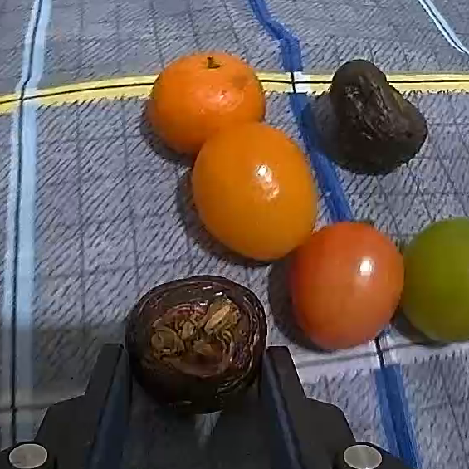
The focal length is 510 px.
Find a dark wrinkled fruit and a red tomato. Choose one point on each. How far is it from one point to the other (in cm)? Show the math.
Dark wrinkled fruit: pixel (197, 342), depth ≈ 11.3 cm
Red tomato: pixel (346, 284), depth ≈ 11.8 cm
Offset in the image plane ≈ 3.8 cm
Depth offset = 11.8 - 11.3 = 0.5 cm
Distance = √(offset in the image plane² + depth offset²) = √(3.8² + 0.5²) = 3.8 cm
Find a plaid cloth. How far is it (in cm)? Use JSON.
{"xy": [41, 180], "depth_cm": 16.3}
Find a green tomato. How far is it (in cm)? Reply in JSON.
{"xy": [458, 280], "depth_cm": 11.8}
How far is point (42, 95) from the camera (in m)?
0.184
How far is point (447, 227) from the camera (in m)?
0.125
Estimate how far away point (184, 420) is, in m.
0.125
